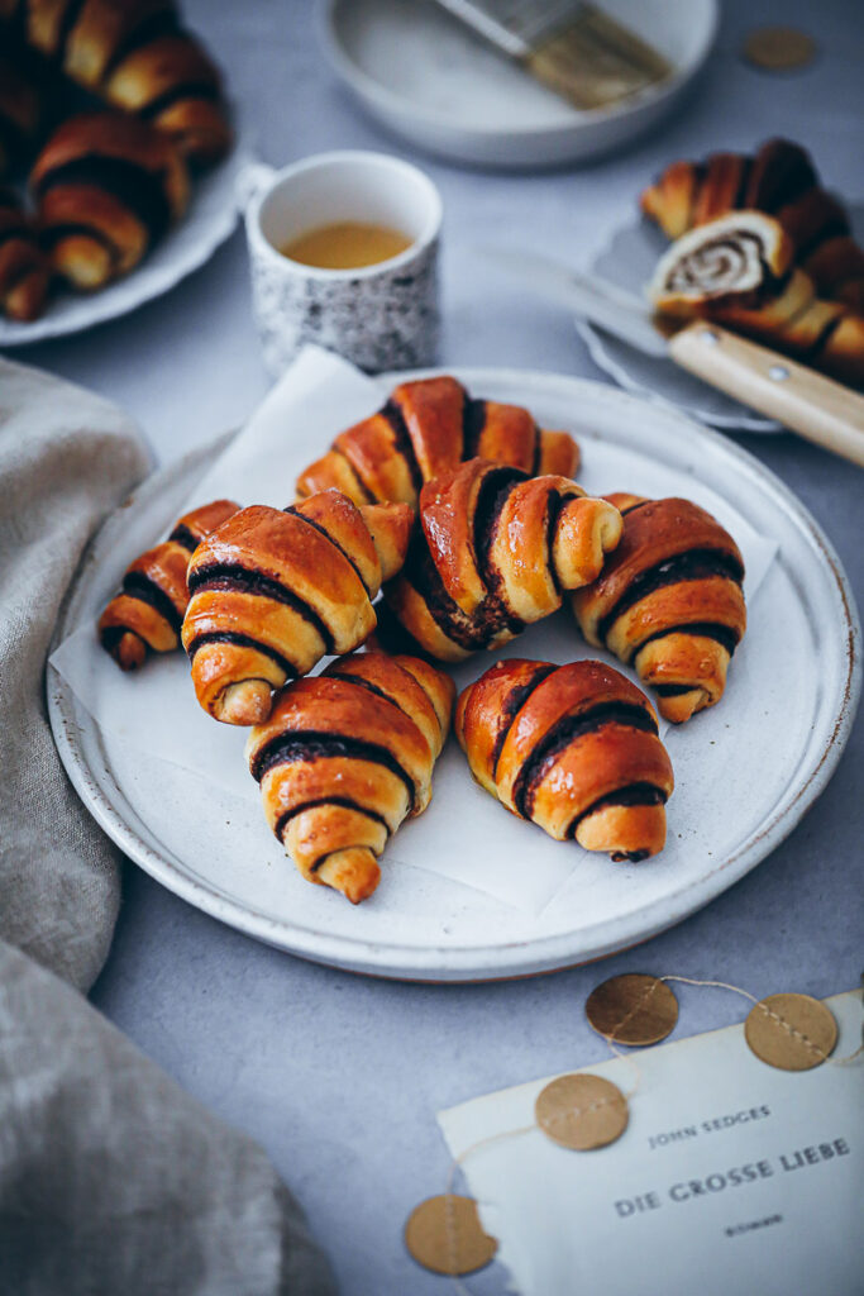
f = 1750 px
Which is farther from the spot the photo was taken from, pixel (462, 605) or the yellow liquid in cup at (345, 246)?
the yellow liquid in cup at (345, 246)
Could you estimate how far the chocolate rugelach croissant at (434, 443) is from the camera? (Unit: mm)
around 608 mm
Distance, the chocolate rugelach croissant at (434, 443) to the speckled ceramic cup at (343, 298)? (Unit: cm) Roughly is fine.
around 9 cm
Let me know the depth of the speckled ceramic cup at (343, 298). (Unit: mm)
around 663 mm
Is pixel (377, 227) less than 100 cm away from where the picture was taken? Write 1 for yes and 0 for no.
1
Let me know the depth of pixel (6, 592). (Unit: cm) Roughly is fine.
around 60 cm
